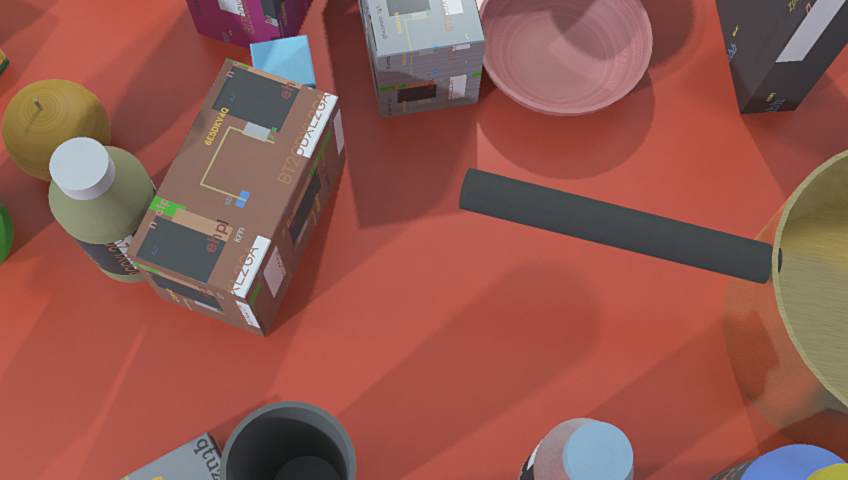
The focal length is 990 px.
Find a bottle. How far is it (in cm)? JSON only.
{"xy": [100, 201], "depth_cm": 52.3}
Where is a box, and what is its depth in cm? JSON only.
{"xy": [242, 197], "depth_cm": 54.1}
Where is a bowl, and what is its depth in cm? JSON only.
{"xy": [565, 51], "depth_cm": 66.8}
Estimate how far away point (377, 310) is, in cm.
60.7
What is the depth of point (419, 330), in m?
0.603
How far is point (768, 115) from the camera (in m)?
0.658
